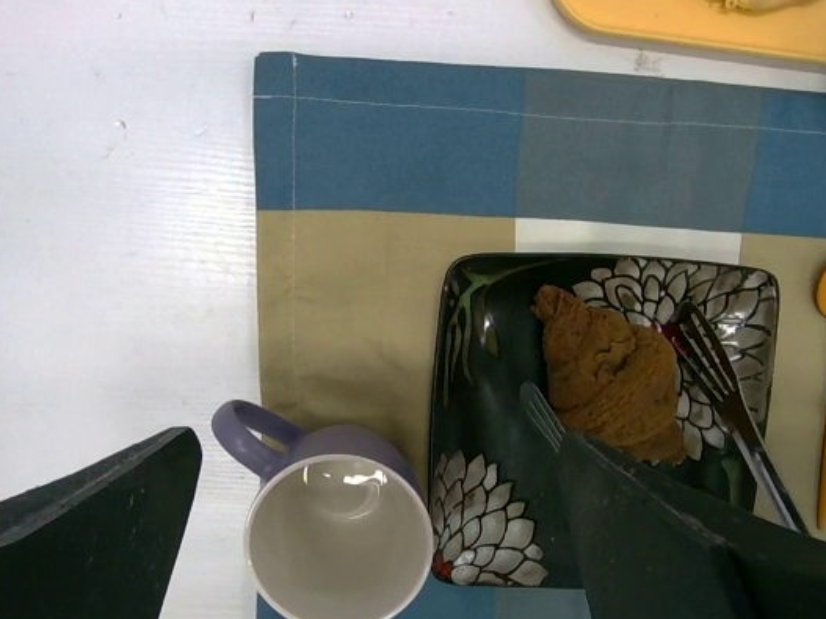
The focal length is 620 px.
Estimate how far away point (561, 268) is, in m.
0.33
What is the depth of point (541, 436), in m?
0.36
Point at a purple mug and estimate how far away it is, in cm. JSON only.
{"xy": [339, 550], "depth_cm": 32.9}
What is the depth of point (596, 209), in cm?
34.6
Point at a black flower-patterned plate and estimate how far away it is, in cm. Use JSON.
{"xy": [499, 527], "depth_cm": 36.4}
